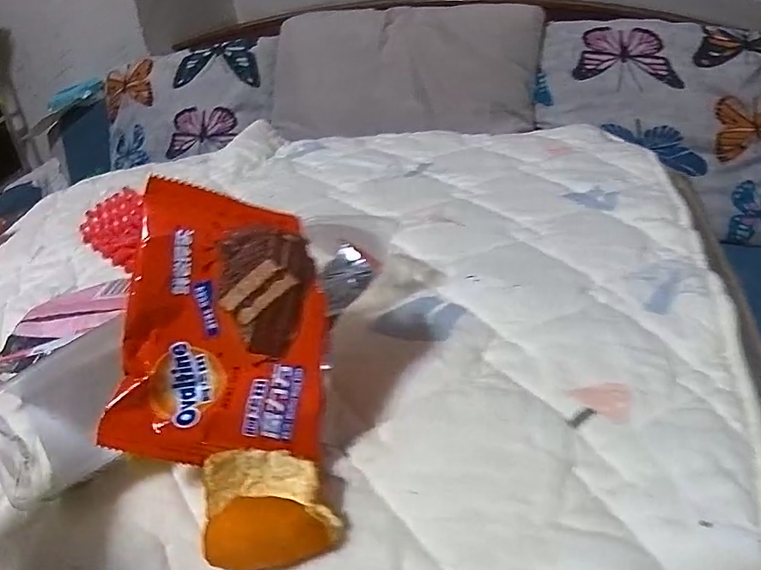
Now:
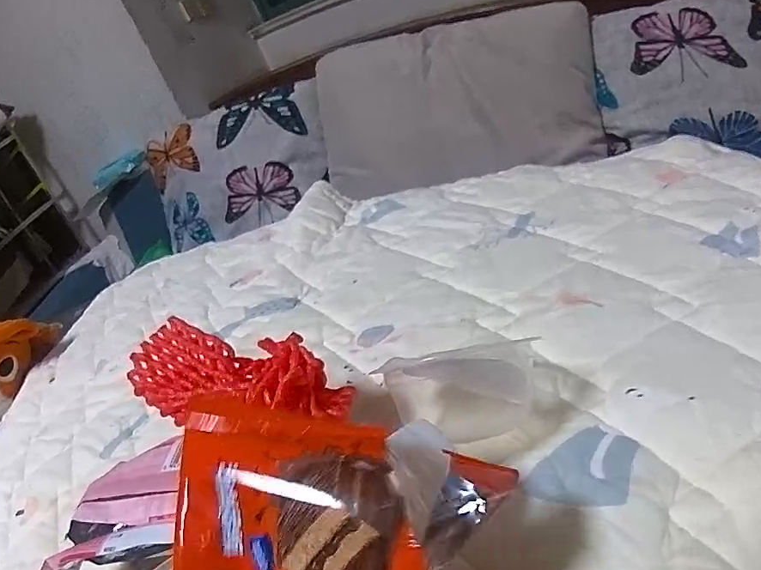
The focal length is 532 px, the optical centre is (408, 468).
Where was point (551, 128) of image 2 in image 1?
[484, 114]
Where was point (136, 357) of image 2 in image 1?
[90, 214]
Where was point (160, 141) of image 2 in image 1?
[121, 72]
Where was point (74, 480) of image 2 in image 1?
[3, 334]
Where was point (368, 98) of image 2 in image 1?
[322, 62]
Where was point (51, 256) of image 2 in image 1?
out of view
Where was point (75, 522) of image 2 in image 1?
[11, 335]
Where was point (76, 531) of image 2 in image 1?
[11, 343]
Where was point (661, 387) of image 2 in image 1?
[494, 277]
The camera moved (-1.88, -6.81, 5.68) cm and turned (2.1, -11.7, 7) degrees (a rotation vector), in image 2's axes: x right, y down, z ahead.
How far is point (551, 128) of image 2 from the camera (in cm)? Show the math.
Match in image 1: (484, 114)
Lens distortion: too large to triangulate
Estimated depth ≈ 79.8 cm
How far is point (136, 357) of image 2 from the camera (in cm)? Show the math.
Match in image 1: (90, 214)
Lens distortion: too large to triangulate
Estimated depth ≈ 23.5 cm
